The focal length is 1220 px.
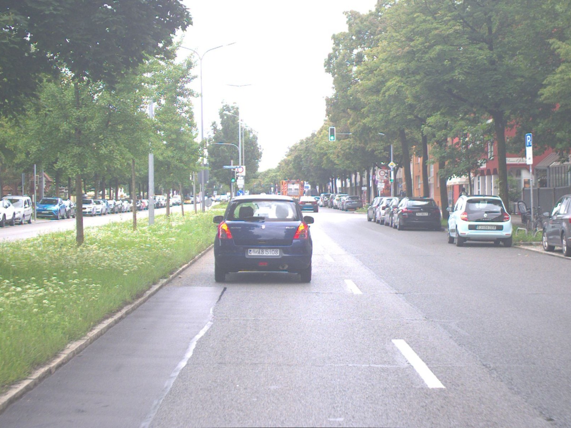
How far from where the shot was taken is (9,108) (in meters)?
20.8

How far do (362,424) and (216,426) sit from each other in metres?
0.95

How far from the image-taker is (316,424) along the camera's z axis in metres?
7.98

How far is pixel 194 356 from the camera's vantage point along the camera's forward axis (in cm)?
1143

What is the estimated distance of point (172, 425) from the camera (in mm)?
7878

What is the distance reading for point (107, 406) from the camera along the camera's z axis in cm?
851

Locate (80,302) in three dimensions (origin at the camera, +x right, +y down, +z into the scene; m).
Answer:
(-2.18, 0.94, 13.02)

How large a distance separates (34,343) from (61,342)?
79cm

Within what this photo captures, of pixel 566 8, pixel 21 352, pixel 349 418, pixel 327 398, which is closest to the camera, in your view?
pixel 349 418

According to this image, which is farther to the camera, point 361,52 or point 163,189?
point 361,52

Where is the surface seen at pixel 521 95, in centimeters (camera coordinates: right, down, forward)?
(931, -464, 4812)

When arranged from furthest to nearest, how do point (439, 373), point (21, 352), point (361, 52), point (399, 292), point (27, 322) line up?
point (361, 52)
point (399, 292)
point (27, 322)
point (439, 373)
point (21, 352)

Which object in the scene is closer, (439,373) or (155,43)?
(439,373)

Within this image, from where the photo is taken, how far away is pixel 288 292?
18.4 metres

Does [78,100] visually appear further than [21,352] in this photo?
Yes

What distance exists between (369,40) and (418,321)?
59044 millimetres

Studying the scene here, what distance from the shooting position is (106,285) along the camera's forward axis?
1578 centimetres

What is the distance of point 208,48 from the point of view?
155ft

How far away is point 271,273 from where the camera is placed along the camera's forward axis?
1992cm

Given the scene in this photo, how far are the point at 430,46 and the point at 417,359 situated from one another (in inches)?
1251

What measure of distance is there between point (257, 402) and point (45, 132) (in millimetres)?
17931

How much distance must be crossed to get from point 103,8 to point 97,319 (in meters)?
6.57

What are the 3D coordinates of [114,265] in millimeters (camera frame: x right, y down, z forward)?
(-2550, 758, 18242)
